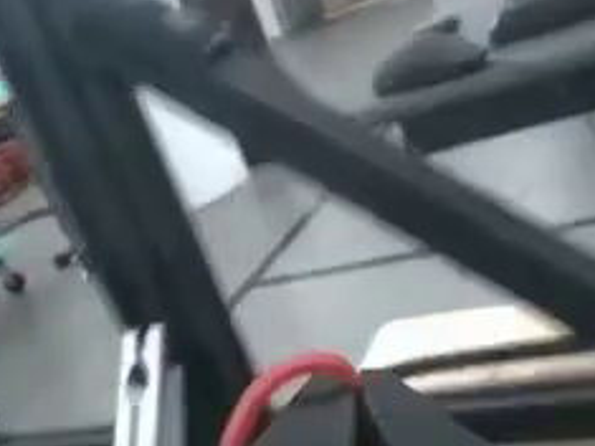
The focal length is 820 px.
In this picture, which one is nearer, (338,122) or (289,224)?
(338,122)

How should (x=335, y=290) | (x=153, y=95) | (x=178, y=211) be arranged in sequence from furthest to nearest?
(x=335, y=290) → (x=178, y=211) → (x=153, y=95)

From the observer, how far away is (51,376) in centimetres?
284.7

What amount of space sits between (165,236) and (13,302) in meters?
3.82

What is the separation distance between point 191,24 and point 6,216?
14.244 feet

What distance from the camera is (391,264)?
2712 mm

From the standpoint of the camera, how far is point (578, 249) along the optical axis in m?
0.25

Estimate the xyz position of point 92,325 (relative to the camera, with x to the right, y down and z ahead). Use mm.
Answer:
(-806, 403, 3183)

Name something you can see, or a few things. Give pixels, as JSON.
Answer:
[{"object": "red rubber band", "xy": [277, 401]}]

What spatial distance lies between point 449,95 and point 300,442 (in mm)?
667

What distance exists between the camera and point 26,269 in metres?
4.17

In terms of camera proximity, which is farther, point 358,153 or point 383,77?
point 383,77

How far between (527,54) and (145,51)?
1.747 feet

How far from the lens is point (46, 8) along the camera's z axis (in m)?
0.28

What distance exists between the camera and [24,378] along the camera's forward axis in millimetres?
2919

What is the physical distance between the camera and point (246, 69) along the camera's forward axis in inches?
10.44

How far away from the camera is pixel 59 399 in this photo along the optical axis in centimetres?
264.4

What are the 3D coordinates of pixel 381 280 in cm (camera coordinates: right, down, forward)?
(26.3, 18.4, 262.8)
